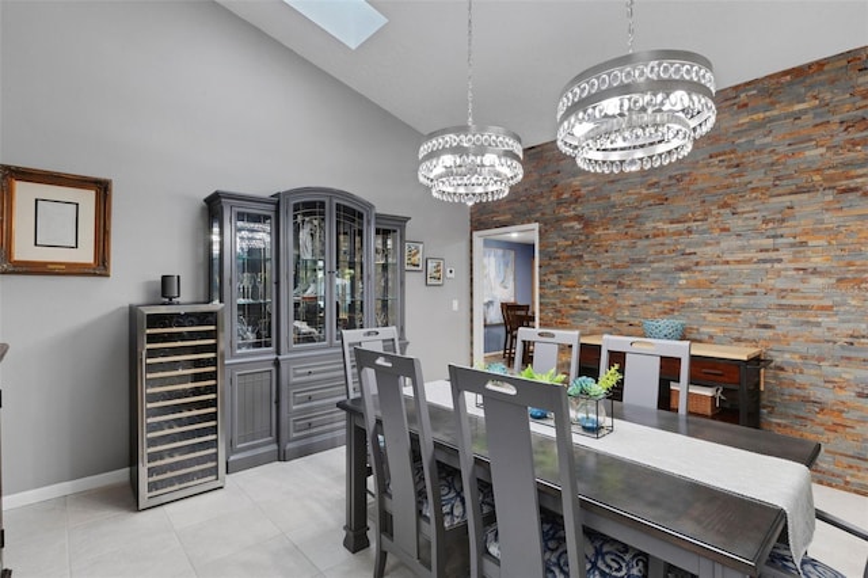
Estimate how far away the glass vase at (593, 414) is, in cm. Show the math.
Edge pixels: (570, 417), (613, 417)
Physical span ~ 18.5 cm
Span in the image = 613 - 570 = 43 px
Focal length ~ 420 px
Depth = focal length * physical span / span in the image = 420 * 18.5 / 43 = 180.7 cm
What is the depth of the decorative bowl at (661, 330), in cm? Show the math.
Edge pixels: (642, 328), (685, 329)
Physical span ~ 36.2 cm
Span in the image = sqrt((685 - 642)**2 + (329 - 328)**2) = 43 px
Depth = focal length * physical span / span in the image = 420 * 36.2 / 43 = 353.6 cm
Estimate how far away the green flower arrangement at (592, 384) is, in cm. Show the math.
Edge pixels: (568, 394), (622, 375)
Physical span ~ 25.2 cm
Span in the image = sqrt((622 - 568)**2 + (394 - 375)**2) = 57 px
Depth = focal length * physical span / span in the image = 420 * 25.2 / 57 = 185.7 cm
